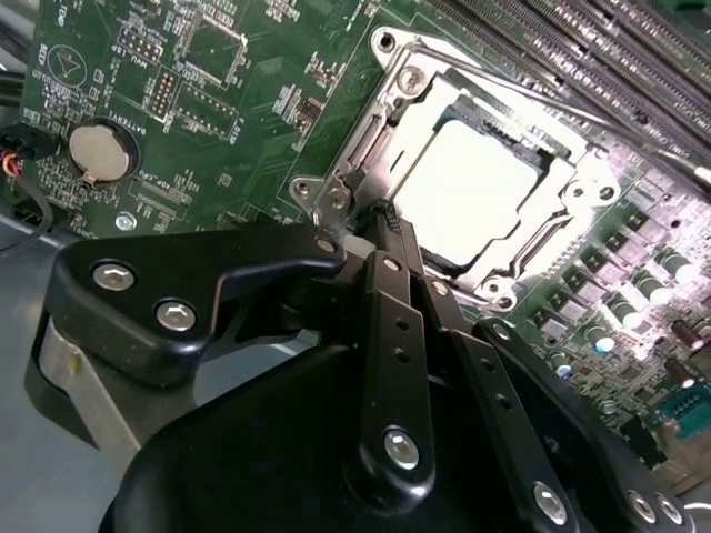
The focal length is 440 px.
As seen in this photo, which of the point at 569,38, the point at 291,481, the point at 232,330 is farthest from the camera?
the point at 569,38

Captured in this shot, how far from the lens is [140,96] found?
0.146 meters

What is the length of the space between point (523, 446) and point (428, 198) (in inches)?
3.73

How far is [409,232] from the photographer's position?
0.150 metres

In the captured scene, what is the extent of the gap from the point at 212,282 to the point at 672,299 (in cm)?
18.7

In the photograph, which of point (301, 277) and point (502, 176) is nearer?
point (301, 277)

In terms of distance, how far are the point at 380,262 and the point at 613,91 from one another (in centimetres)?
9.6

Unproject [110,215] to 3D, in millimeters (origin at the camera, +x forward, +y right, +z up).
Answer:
(168, -94, 18)

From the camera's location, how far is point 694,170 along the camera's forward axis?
0.498 feet

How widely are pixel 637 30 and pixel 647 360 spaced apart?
141 millimetres

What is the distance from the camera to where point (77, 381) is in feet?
0.239

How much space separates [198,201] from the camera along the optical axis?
6.48 inches

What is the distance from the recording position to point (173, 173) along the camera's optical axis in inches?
6.28

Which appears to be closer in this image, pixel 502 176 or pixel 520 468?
pixel 520 468

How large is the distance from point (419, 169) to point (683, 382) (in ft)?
0.497

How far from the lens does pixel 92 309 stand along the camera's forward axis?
6.8 centimetres

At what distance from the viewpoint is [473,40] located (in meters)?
0.134

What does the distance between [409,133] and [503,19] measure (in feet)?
0.140

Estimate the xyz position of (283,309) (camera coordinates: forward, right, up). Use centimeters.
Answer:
(11.0, -1.7, -1.2)

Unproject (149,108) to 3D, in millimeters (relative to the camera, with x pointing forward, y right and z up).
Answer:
(148, -69, 53)

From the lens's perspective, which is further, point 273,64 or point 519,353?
point 273,64

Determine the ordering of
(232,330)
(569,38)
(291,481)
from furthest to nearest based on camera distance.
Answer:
(569,38)
(232,330)
(291,481)

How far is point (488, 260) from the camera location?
0.166 m
